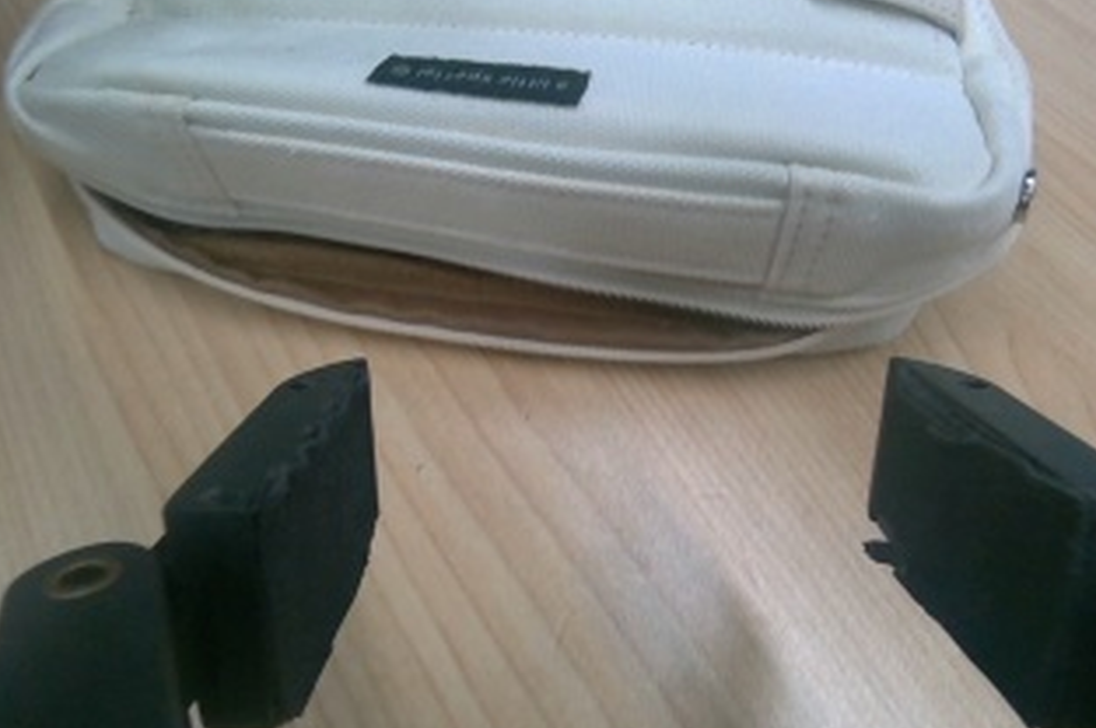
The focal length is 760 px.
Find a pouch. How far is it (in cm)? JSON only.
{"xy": [639, 152], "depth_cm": 13.4}
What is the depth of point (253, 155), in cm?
14.9
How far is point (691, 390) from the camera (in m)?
0.168
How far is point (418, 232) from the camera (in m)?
0.157
